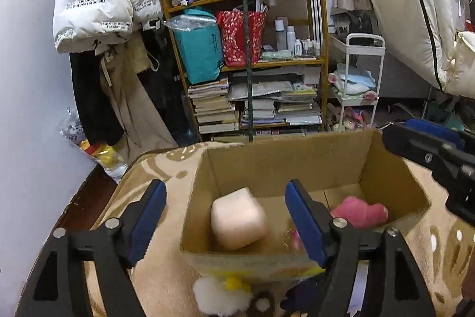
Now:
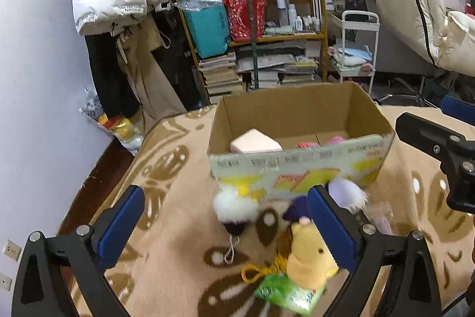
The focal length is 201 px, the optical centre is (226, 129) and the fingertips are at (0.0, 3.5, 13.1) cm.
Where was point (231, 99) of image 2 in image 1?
[218, 152]
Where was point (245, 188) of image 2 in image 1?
[234, 281]
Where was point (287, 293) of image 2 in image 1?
out of view
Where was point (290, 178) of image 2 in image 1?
[292, 270]
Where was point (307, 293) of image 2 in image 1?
out of view
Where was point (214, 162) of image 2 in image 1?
[190, 259]
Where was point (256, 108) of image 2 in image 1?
[249, 164]
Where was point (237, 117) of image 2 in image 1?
[225, 172]
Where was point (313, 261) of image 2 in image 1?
out of view
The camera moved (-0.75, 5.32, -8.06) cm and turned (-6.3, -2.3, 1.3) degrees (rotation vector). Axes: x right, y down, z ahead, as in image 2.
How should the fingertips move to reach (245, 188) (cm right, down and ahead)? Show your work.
Same point in image 1: (234, 281)
Lens distortion: too large to triangulate
Depth by eye ≈ 25.1 cm
Right of the camera ≈ 2.5 cm
Down from the camera ≈ 7.6 cm
Offset = (right, down, depth) − fingertips = (2.5, 7.6, 25.1) − (0.0, 3.5, 13.1) = (2.5, 4.1, 12.0) cm
Between the fingers? no
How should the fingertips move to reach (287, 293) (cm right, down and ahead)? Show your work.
Same point in image 1: out of view, so can't triangulate
Depth by eye ≈ 15.9 cm
Right of the camera ≈ 6.9 cm
Down from the camera ≈ 18.2 cm
Offset = (right, down, depth) − fingertips = (6.9, 18.2, 15.9) − (0.0, 3.5, 13.1) = (6.9, 14.7, 2.8) cm
Between the fingers? no
